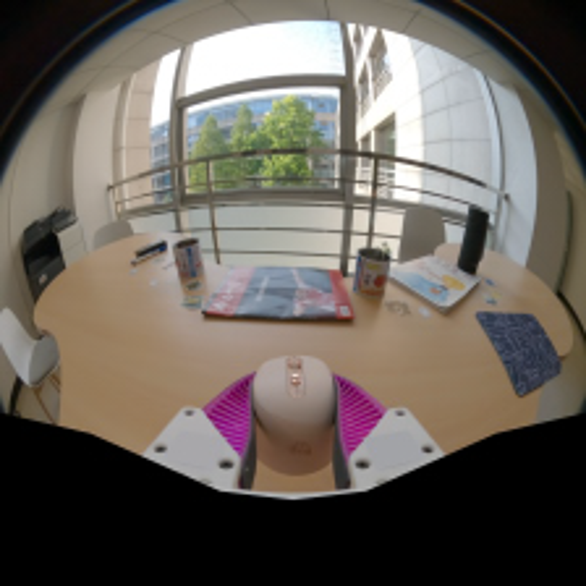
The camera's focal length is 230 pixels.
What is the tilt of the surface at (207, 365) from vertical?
approximately 90°
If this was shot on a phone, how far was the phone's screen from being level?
approximately 57°
